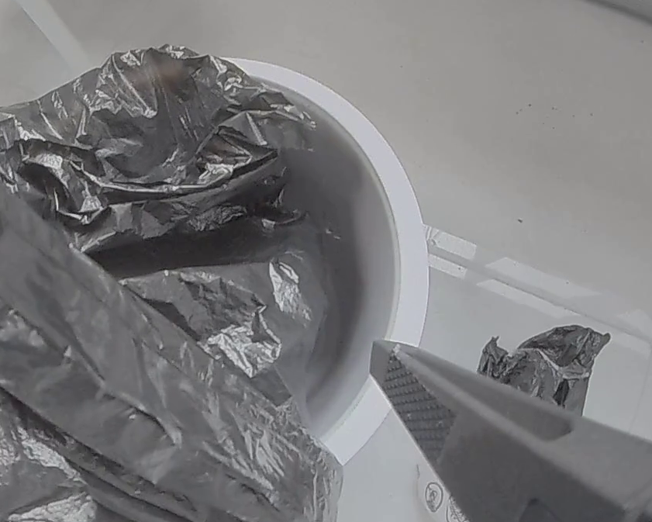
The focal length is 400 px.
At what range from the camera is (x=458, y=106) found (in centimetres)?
47.0

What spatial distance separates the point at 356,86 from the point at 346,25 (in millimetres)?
111

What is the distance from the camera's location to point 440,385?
0.087m

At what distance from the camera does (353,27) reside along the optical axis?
0.508m

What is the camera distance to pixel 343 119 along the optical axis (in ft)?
0.622

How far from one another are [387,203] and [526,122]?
376mm

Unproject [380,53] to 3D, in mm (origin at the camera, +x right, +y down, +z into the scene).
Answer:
(85, -260, 495)

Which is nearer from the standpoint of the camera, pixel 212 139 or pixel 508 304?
pixel 212 139

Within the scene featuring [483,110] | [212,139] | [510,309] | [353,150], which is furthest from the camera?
[483,110]

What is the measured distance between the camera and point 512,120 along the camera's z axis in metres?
0.464

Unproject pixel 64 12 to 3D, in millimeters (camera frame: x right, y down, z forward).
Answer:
(-481, -473, 556)

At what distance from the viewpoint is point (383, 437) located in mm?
385

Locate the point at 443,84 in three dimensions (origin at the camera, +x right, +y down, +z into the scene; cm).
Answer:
(15.5, -20.4, 47.9)

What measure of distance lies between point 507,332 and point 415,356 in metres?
0.347

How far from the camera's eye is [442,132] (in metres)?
0.462

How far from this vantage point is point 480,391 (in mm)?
84

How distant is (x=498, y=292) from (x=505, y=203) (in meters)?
0.093

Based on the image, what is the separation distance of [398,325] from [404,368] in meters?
0.067

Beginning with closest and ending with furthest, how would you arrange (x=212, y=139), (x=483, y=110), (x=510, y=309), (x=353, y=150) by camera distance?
(x=212, y=139)
(x=353, y=150)
(x=510, y=309)
(x=483, y=110)

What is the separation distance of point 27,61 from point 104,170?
2.135 feet

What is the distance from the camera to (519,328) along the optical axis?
408 millimetres

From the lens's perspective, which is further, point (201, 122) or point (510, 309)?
point (510, 309)
